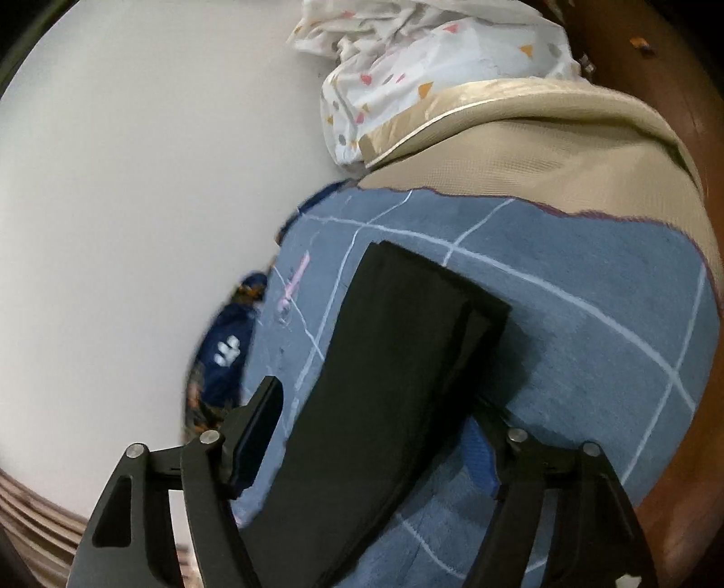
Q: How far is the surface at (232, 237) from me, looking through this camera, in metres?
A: Close to 0.620 m.
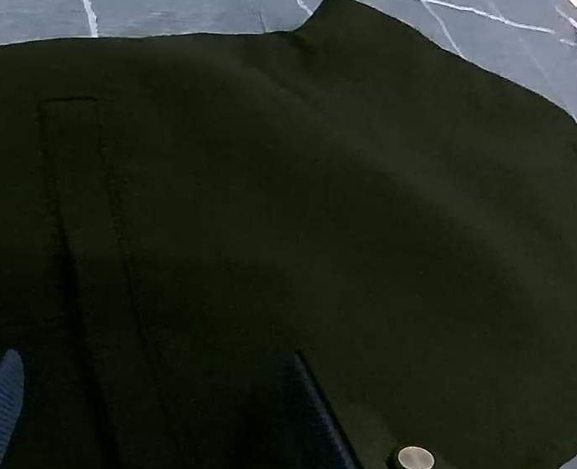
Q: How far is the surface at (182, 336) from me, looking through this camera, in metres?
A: Close to 0.119 m.
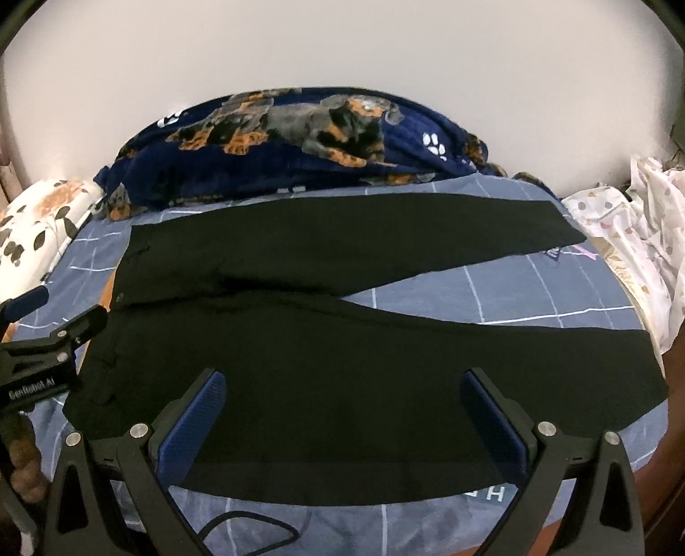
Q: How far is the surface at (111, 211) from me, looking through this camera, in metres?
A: Close to 0.431 m.
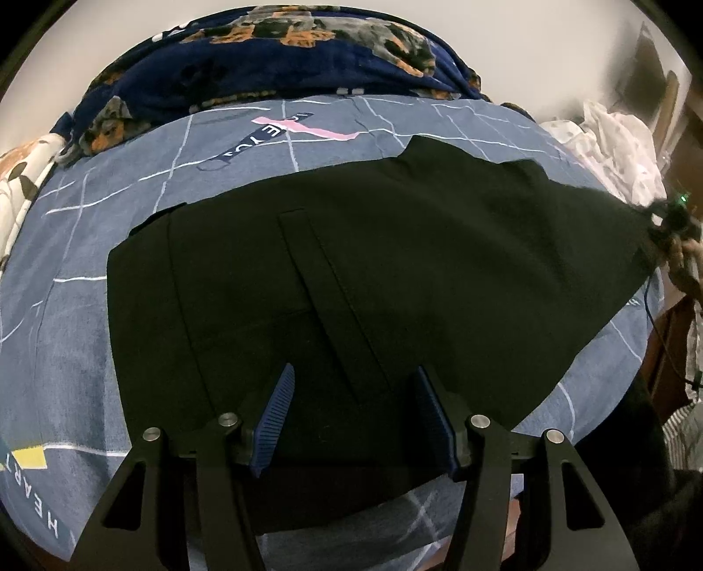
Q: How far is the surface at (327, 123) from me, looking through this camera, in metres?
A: Close to 0.265 m.
